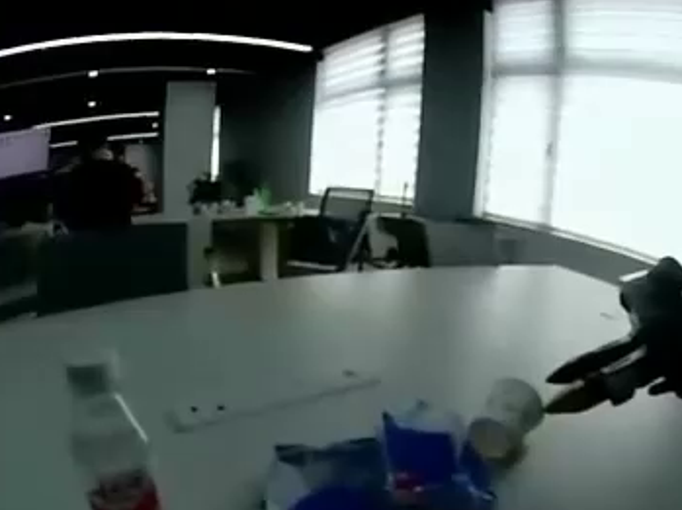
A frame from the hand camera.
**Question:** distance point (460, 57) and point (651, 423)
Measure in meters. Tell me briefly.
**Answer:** That's roughly 2.98 m.

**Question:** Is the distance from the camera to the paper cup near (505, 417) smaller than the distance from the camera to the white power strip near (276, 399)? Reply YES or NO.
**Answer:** YES

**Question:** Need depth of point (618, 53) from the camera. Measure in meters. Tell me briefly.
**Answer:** Point (618, 53) sits about 1.88 m away.

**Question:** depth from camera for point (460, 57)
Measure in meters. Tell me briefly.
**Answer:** 2.80 m or so.

